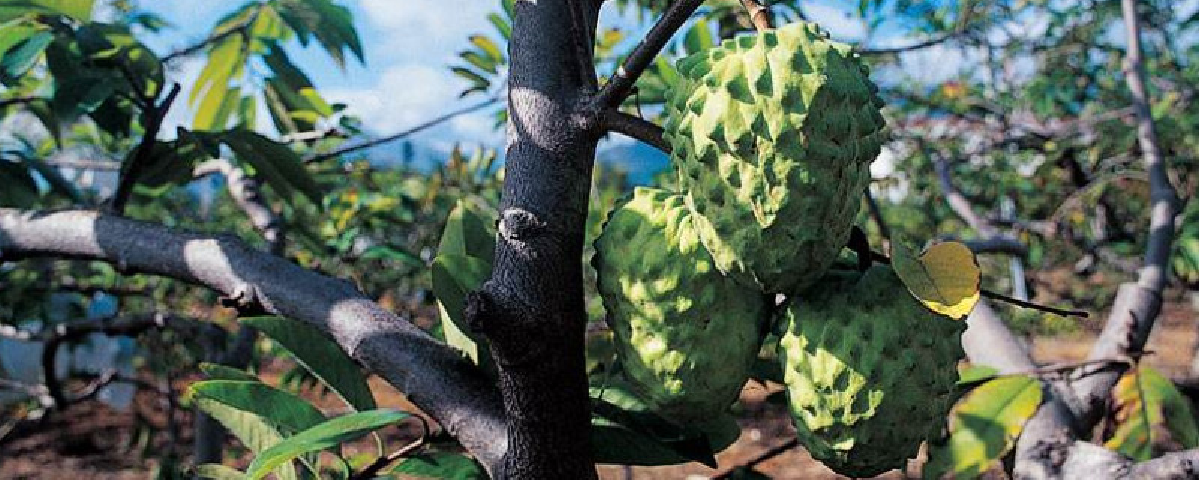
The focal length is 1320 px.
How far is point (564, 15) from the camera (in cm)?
65.8
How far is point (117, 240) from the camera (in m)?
0.87
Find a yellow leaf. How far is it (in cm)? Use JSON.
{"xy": [940, 276], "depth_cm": 61.7}
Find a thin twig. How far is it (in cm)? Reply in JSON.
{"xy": [1003, 297], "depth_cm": 64.3}
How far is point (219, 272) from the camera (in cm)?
80.0
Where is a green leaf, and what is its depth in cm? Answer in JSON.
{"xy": [651, 432], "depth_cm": 71.6}
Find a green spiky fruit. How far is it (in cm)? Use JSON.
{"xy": [774, 152], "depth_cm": 60.5}
